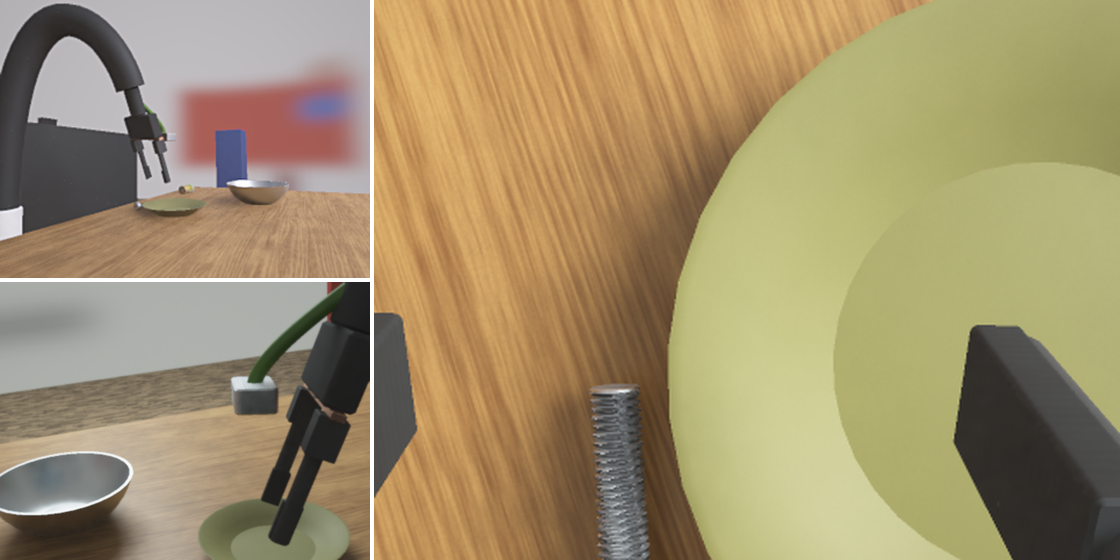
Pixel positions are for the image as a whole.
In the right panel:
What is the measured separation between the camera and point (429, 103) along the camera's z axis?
7.46 inches

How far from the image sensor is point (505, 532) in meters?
0.189

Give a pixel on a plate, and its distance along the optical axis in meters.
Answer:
(1044, 218), 0.182 meters

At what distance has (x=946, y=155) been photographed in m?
0.180

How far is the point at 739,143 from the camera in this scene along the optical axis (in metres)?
0.188

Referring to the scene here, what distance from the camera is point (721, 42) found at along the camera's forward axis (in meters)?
0.188

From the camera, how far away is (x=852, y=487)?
18.1 cm

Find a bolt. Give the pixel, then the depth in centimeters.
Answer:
(623, 526), 17.3 centimeters

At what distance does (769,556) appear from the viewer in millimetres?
169

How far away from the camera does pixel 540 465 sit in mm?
189
